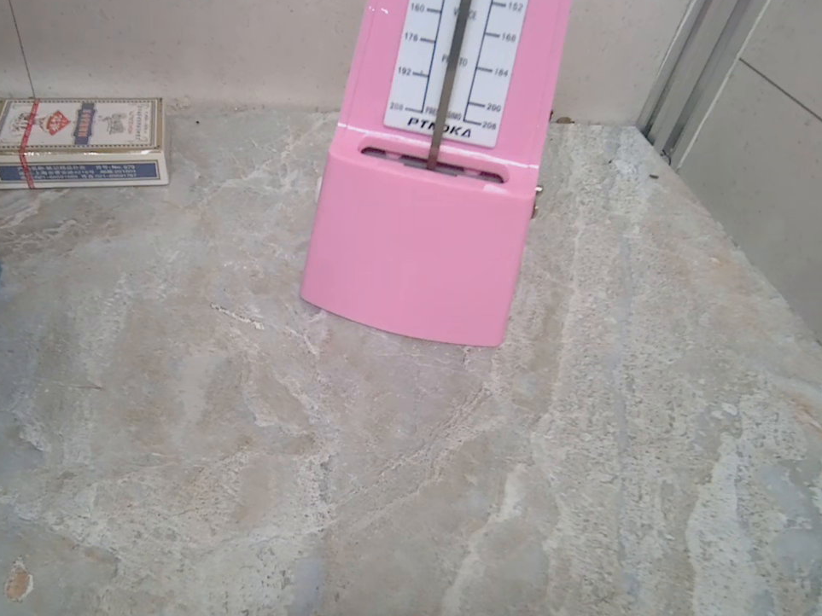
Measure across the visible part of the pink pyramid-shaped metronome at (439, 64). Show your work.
Physical span ≈ 7.1 cm
Endpoints: (357, 44), (553, 92)
Span in the image = √((553 − 357)² + (92 − 44)²) = 202 px
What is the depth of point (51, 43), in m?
0.368
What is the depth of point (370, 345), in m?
0.246
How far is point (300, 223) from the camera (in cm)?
29.8
